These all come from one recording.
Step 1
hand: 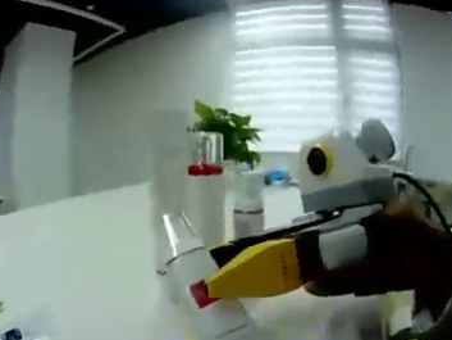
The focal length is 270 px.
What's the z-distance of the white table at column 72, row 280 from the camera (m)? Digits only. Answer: 0.29
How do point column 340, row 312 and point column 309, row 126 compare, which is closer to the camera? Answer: point column 340, row 312
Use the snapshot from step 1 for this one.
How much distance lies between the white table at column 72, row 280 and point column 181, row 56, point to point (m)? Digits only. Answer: 3.01
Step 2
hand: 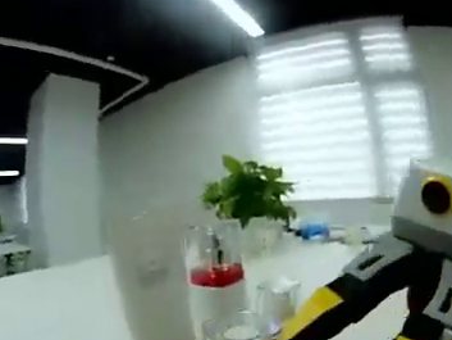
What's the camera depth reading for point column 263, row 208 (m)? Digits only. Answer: 0.96
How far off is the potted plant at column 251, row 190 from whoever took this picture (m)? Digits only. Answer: 0.97
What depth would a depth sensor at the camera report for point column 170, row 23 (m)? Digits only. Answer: 2.50
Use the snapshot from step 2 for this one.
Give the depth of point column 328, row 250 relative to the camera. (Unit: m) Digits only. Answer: 0.87
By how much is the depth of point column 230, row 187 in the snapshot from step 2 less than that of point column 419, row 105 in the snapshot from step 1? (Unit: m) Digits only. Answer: 0.97
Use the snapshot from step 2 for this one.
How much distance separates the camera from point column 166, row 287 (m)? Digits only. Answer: 0.15
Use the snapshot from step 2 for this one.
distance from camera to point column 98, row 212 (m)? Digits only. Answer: 2.73
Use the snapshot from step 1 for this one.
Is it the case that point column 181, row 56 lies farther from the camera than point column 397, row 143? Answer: Yes
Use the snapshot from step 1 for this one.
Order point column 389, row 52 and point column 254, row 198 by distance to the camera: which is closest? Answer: point column 254, row 198
